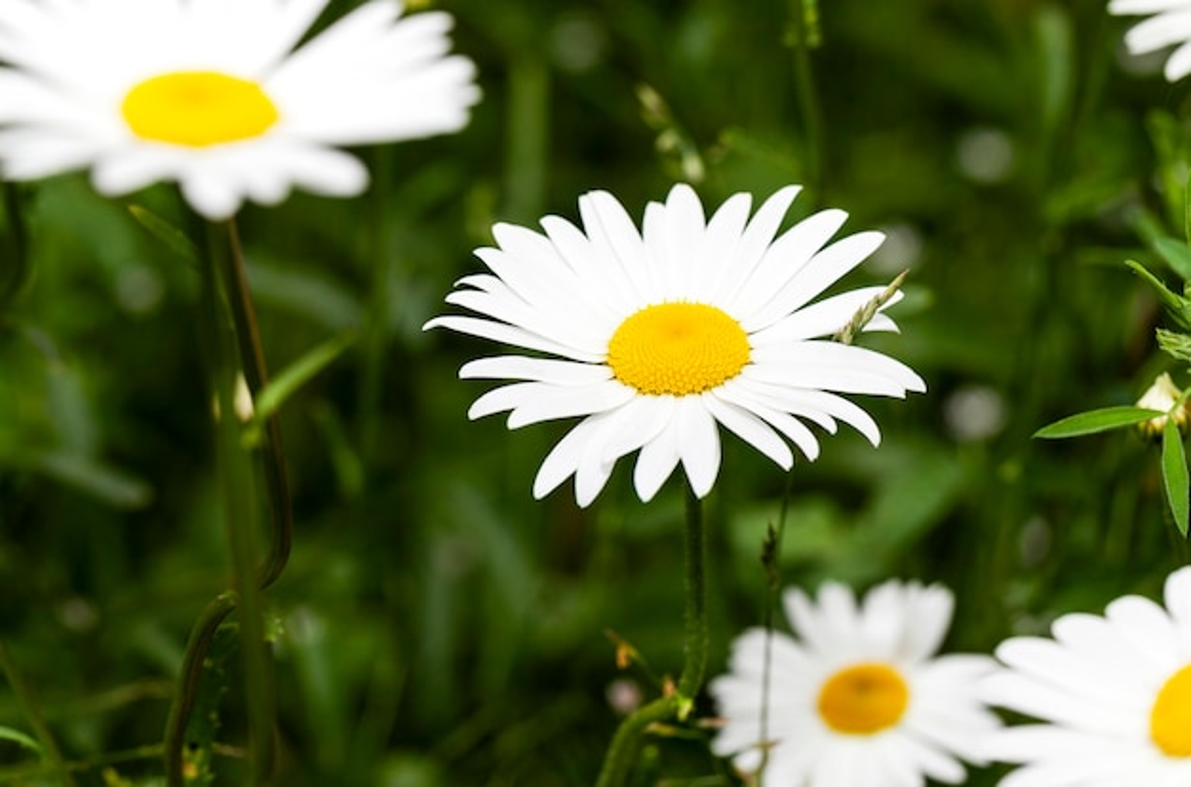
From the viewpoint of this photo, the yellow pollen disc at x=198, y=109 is 10.3 inches away.
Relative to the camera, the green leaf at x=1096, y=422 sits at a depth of 11.6 inches.
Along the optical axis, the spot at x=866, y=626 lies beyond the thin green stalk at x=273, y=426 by 3.3 inches.
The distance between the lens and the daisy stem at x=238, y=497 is 10.5 inches.
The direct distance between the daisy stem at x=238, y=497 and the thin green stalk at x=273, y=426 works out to 1.0 inches.
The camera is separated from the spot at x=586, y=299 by 11.8 inches.
